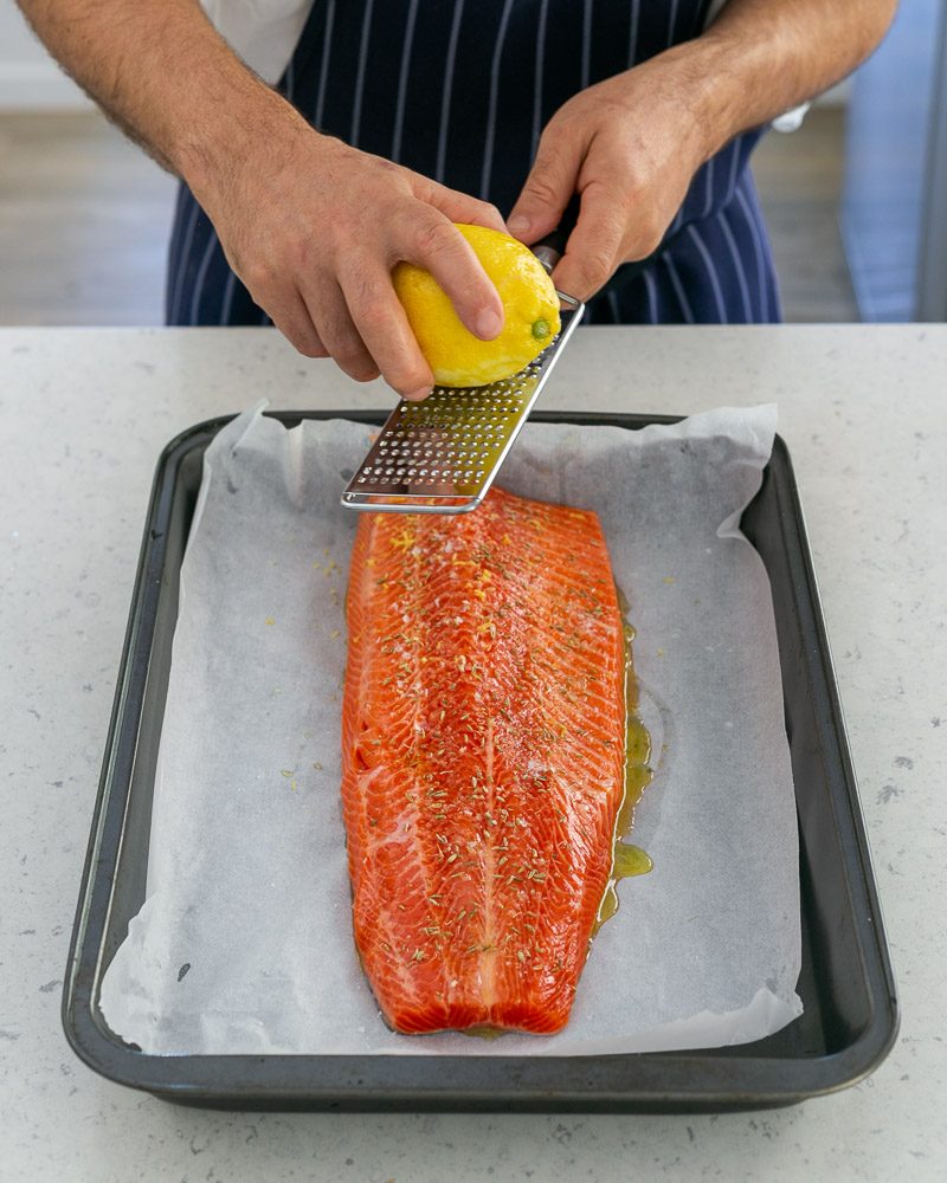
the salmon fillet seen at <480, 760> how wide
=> The salmon fillet seen at <480, 760> measures 111 mm across.
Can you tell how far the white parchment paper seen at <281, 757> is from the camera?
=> The white parchment paper seen at <281, 757> sits 817 mm from the camera.
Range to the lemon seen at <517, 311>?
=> The lemon seen at <517, 311> lies at roughly 756 mm from the camera.
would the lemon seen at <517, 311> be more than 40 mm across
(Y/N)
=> Y.
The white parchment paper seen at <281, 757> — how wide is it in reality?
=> The estimated width of the white parchment paper seen at <281, 757> is 264 mm.
